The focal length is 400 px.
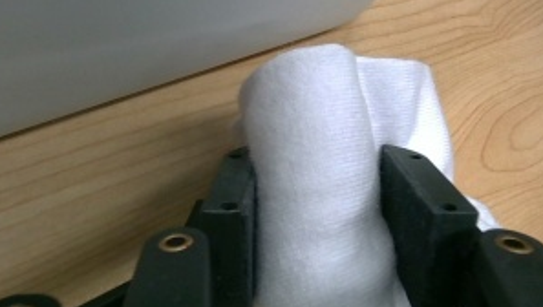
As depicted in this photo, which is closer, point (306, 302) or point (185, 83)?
point (306, 302)

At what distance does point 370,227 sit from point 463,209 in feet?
0.07

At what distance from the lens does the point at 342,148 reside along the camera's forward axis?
87mm

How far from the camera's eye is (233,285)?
0.08 metres

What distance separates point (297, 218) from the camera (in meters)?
0.09

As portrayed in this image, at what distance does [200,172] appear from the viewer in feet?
0.51

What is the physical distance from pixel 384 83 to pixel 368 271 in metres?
0.06

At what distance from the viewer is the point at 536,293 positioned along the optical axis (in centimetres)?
5.8

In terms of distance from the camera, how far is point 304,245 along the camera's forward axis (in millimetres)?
83

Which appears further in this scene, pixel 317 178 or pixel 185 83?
pixel 185 83

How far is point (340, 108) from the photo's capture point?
9.0 cm

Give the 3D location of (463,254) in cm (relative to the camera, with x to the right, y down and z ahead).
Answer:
(3.7, 1.9, 7.4)

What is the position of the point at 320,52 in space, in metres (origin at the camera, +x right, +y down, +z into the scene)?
(0.012, -0.024, 0.093)

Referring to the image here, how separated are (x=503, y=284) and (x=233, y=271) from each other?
47mm

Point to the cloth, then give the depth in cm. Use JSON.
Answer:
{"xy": [335, 165], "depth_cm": 8.6}

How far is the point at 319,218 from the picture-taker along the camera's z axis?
84 millimetres

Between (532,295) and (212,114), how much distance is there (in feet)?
0.43
